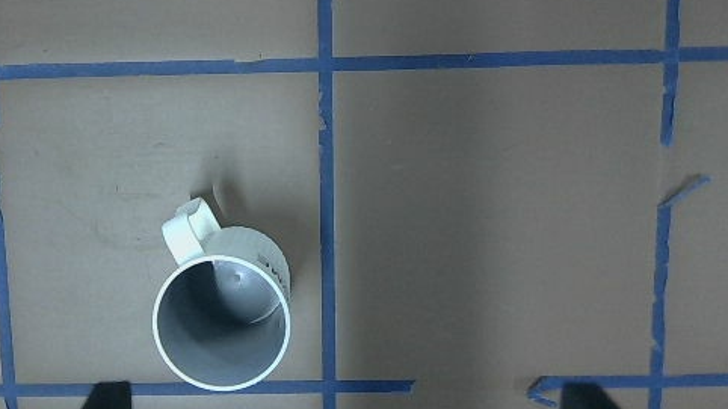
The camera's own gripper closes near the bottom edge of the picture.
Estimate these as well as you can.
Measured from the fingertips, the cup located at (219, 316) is 14 in away.
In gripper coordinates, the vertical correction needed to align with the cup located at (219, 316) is 4 in down.
